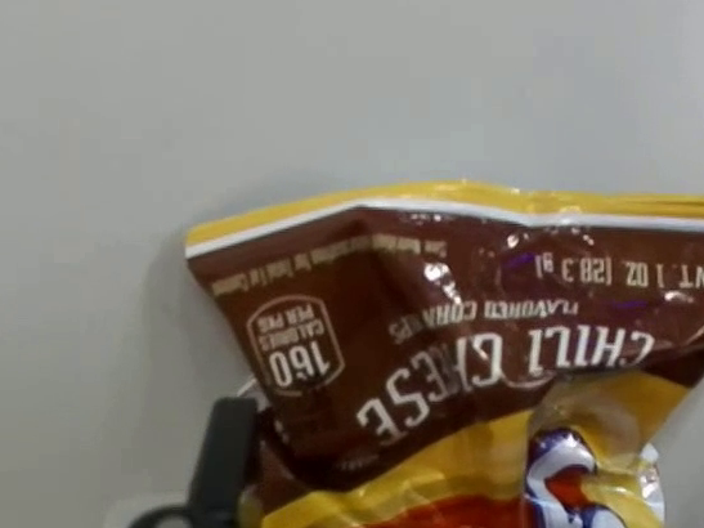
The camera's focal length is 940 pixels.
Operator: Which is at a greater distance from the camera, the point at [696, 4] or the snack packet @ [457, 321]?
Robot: The point at [696, 4].
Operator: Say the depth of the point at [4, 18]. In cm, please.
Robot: 18.8 centimetres.
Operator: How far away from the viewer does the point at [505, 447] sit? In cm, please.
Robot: 17.3 centimetres.
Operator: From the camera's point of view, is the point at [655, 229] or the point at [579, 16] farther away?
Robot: The point at [579, 16].
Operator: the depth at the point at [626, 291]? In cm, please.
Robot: 18.0 centimetres.
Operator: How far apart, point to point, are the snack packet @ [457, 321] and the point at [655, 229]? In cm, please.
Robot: 4.3 centimetres.
